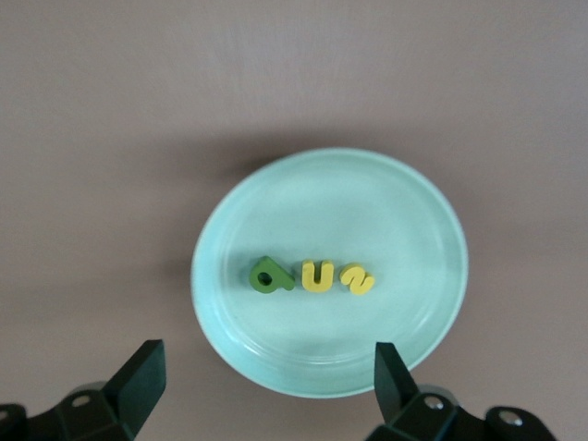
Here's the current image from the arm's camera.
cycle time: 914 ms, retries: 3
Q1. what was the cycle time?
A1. 914 ms

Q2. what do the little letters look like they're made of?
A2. They look like foam or plastic, though it's hard to be sure.

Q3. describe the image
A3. A wrist or gripper camera view of a light turquoise plate on a plain greyish surface, with one green and two yellow letter-shaped pieces on it and two black gripper fingers at the bottom edge.

Q4. Looking at this photo, what's the depth of the point at <177, 292>? Use inches. Digits only.
A4. 11.1

Q5. What's the depth to the point at <118, 346>? Use inches. Digits only.
A5. 11.6

Q6. Let me know the depth of the green plate near <323, 211>. Use inches. Digits only.
A6. 10.3

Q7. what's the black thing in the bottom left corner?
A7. It looks like one of the gripper's fingers.

